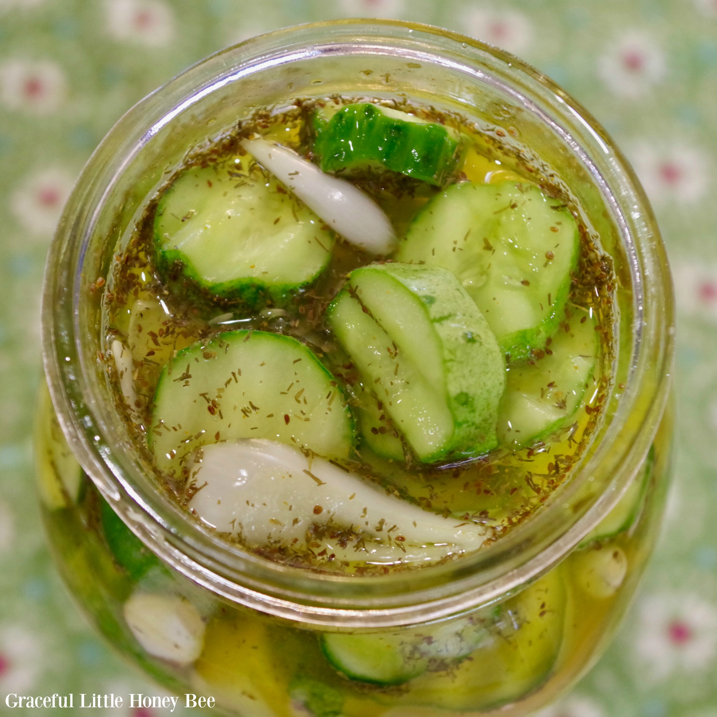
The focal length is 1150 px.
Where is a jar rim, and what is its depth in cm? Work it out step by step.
Pixel: (391, 587)
Endpoints: (51, 393), (670, 303)
Apparent span = √((670 - 51)² + (393 - 303)²) = 626 px
Physical span ≈ 8.2 cm
Depth = focal length · physical span / apparent span = 1150 · 8.2 / 626 = 15.1 cm
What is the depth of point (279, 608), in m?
0.143
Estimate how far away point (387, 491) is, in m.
0.150
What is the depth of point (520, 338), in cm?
15.1
